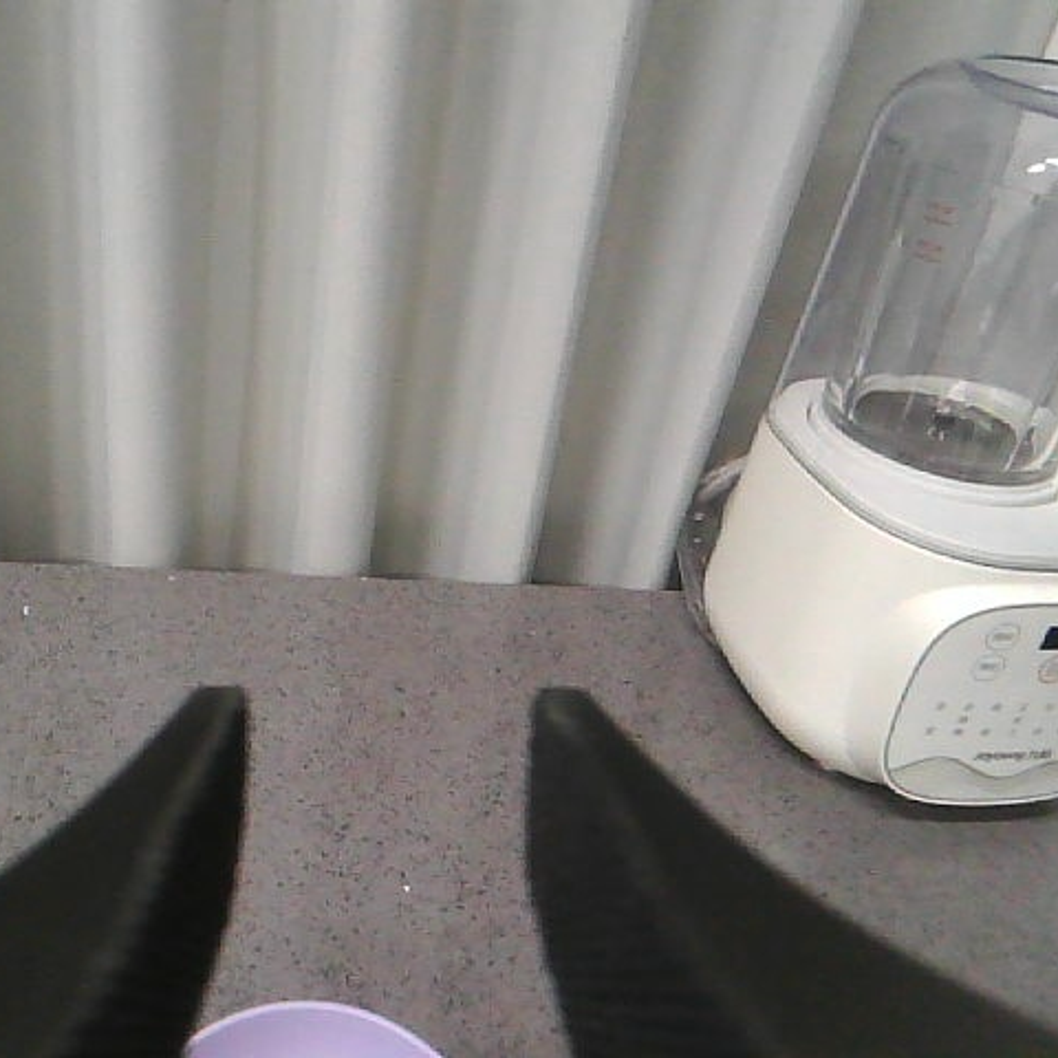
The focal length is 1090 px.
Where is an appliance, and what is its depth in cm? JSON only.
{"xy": [902, 583], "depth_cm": 54.0}
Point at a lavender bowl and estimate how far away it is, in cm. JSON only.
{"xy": [294, 1023], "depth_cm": 40.8}
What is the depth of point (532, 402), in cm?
70.0
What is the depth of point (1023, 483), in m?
0.565
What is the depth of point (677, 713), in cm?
66.2
